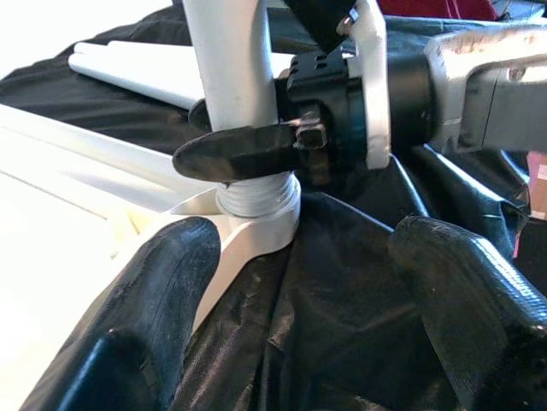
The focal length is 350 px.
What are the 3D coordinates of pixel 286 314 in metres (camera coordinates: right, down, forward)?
(0.004, 0.052, 0.168)

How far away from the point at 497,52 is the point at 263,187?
0.385ft

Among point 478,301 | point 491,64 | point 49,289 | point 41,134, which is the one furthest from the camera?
point 41,134

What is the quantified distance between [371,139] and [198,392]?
0.132m

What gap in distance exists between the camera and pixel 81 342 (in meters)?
0.055

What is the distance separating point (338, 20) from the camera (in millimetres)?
140

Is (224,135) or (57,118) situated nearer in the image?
(224,135)

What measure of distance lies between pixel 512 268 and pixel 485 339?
0.047 ft

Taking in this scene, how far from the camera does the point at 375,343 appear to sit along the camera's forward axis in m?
0.154

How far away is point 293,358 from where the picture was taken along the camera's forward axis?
0.153 meters

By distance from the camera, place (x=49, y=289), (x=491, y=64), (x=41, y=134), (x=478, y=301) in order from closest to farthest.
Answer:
1. (x=478, y=301)
2. (x=491, y=64)
3. (x=49, y=289)
4. (x=41, y=134)

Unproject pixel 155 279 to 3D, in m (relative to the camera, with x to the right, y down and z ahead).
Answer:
(-0.024, 0.014, 0.066)

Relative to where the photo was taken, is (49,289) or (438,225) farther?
(49,289)

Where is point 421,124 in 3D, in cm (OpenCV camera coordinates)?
(6.6, -3.7, 15.8)

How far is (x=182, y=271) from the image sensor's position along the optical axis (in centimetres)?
7.5

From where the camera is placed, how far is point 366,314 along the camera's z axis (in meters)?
0.161

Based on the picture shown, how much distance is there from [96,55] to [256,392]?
440 mm

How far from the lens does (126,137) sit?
31.0 centimetres

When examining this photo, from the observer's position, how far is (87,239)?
21.7 centimetres

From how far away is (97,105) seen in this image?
360mm

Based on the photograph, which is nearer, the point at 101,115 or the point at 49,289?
the point at 49,289

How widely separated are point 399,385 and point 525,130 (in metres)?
0.120
